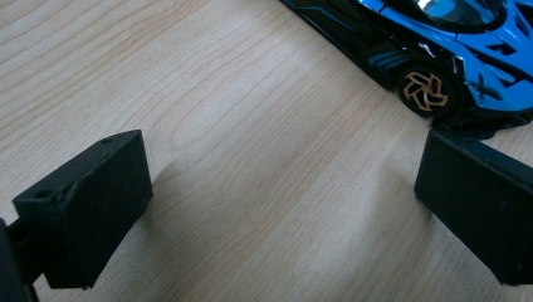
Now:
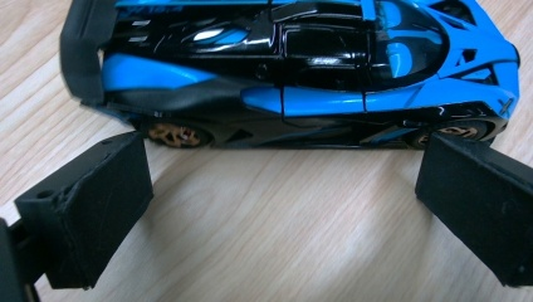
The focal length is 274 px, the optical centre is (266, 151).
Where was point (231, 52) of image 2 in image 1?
out of view
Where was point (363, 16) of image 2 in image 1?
out of view
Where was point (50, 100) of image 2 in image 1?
out of view
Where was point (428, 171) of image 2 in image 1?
on the gripper
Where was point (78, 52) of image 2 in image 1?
out of view
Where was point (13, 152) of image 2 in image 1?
out of view
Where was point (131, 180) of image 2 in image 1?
on the gripper
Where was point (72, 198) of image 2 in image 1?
on the gripper
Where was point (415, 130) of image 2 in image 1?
on the gripper
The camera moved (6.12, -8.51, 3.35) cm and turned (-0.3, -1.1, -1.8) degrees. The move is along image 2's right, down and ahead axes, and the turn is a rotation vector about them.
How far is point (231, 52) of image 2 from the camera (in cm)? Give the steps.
Same point in image 1: out of view, so can't triangulate
Estimated depth ≈ 7.2 cm
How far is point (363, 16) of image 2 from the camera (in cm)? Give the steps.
Same point in image 1: out of view, so can't triangulate
Estimated depth ≈ 7.7 cm
